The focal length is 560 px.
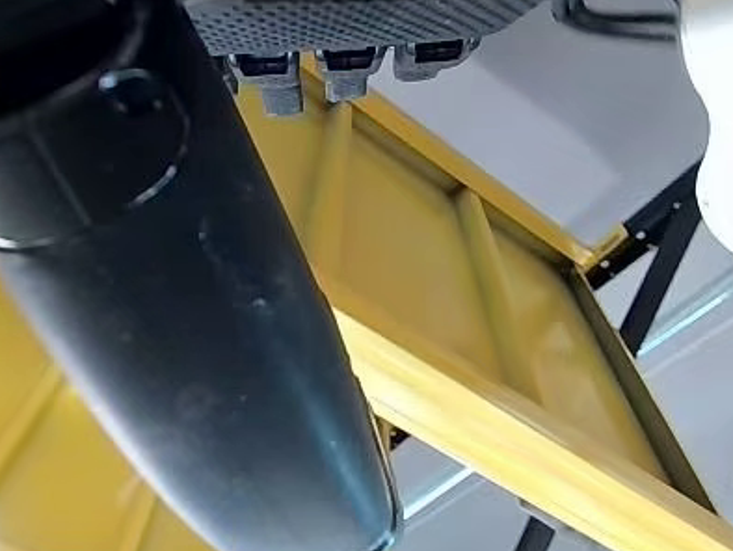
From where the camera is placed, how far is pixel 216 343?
0.063m

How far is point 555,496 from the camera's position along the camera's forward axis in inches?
13.20

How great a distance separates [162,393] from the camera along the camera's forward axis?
64mm

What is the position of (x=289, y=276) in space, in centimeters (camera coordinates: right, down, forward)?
(-0.9, 0.0, 6.6)

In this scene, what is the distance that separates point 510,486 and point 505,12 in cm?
30.5

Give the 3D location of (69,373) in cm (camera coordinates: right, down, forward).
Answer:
(-3.5, 1.2, 6.4)

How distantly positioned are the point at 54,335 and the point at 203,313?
1.7 cm

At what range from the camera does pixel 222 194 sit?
57mm

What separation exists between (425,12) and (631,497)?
33.3 cm

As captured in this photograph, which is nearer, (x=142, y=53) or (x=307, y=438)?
(x=142, y=53)

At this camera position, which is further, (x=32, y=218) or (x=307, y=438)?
(x=307, y=438)

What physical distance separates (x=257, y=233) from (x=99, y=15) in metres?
0.027

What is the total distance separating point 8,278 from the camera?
5.7 cm

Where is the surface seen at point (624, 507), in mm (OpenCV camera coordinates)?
(139, 126, 338)

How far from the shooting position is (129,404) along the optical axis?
0.212 feet

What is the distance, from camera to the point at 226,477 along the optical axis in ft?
0.240

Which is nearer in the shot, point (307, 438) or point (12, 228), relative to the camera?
point (12, 228)

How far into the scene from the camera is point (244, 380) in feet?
0.217

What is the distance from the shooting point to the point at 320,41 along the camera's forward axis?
80 millimetres

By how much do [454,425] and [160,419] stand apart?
10.26 inches

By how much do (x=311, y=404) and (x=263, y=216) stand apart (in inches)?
1.01
